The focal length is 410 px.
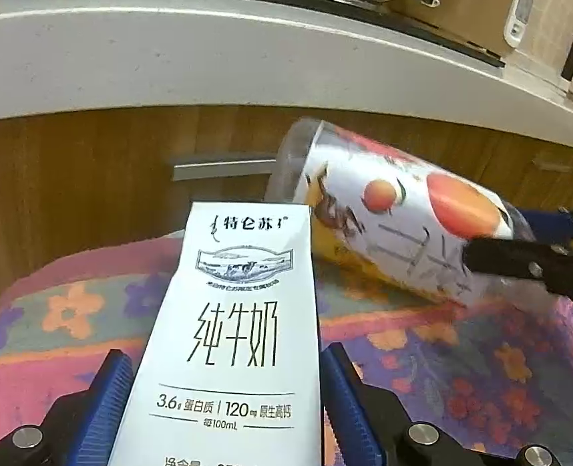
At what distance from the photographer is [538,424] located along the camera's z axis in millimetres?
174

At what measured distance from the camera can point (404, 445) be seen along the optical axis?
0.234 ft

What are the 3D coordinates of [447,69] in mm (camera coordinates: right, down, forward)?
(125, -123, 280)

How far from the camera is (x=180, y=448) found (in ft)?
0.288

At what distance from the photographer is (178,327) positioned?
0.123m

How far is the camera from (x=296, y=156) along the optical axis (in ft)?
0.647

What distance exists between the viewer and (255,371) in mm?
112

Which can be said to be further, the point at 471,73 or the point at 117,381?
the point at 471,73

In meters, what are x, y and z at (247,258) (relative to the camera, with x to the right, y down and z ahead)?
(-0.015, 0.010, 0.157)

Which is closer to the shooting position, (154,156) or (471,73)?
(154,156)

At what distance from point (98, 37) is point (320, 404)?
171 mm

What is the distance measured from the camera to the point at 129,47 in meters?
0.167

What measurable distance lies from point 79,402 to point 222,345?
0.049 metres

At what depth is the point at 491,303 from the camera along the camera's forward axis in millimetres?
239

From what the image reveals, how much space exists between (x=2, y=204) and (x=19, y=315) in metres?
0.076

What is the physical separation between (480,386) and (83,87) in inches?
9.67

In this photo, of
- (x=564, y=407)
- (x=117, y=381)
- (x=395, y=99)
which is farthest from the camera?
(x=395, y=99)

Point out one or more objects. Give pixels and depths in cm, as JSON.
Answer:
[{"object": "flower-patterned cloth", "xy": [461, 386], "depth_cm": 18.4}, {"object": "white rectangular milk carton", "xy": [231, 359], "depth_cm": 11.5}]
